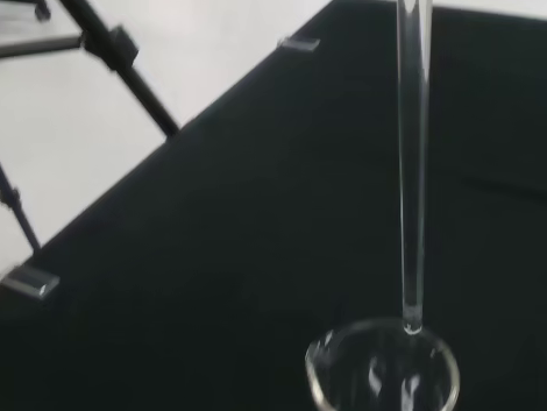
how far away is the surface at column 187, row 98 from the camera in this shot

2.185 meters

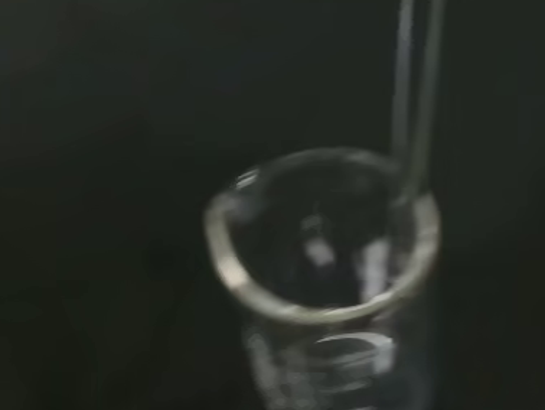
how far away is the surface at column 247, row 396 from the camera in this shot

0.351 meters

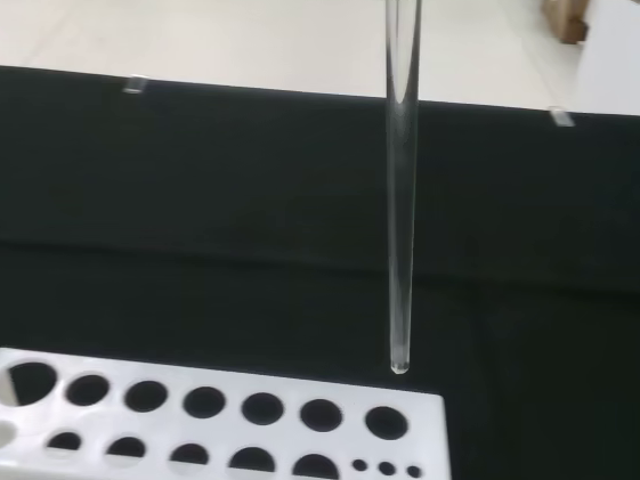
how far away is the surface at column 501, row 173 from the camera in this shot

0.719 meters

